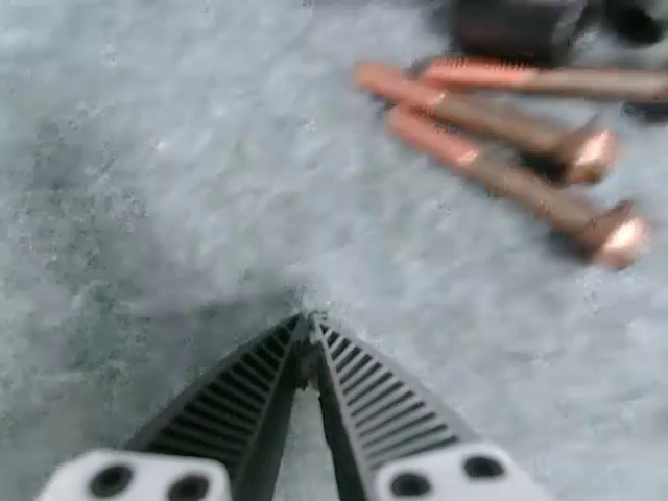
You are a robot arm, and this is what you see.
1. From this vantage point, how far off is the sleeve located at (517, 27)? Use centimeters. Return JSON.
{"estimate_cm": 12.5}
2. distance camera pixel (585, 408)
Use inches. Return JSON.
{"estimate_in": 4.7}
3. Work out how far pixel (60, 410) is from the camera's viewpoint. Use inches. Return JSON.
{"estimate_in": 5.7}
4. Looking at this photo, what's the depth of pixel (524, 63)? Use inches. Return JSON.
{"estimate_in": 5.1}
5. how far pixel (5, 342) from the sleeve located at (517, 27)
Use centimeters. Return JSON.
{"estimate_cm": 17.7}
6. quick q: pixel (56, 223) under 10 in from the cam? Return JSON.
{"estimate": true}
